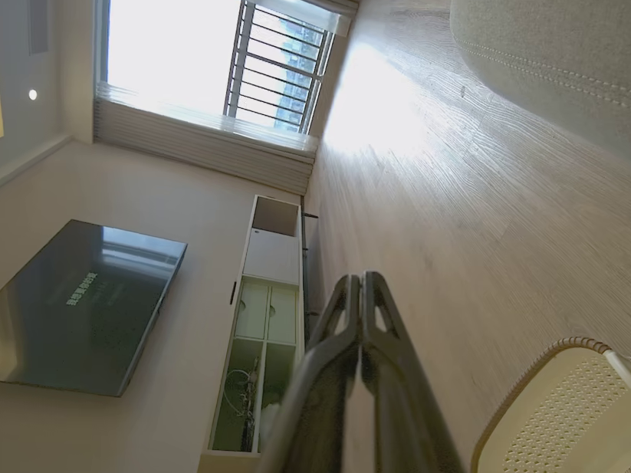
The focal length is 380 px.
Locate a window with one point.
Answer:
(175,40)

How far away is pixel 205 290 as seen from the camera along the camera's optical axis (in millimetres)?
2387

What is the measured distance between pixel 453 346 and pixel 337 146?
2.106 m

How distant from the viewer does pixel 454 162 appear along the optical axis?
1.025 m

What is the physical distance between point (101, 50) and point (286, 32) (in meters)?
1.566

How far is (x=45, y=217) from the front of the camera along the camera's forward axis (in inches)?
104.60

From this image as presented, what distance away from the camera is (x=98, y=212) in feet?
9.221

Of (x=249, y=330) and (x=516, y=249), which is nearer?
(x=516, y=249)

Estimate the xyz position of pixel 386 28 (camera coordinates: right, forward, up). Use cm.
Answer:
(39.4, 206.4, 116.7)

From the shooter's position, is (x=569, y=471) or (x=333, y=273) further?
(x=333, y=273)

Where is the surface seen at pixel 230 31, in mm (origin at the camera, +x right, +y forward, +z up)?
(-738, 3342, 1793)

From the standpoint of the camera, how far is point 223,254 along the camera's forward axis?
2726mm

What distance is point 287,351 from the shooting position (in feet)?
5.725

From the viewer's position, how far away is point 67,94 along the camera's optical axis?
11.204 ft

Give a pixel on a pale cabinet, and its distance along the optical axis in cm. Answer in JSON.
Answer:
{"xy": [263, 316], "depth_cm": 185.6}

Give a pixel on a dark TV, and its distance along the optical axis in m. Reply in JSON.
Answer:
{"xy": [60, 308], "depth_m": 1.956}

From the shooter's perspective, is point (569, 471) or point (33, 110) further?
point (33, 110)

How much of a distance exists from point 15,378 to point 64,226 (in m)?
1.114

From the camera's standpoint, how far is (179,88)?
358.5cm

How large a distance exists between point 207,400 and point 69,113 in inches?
118.09
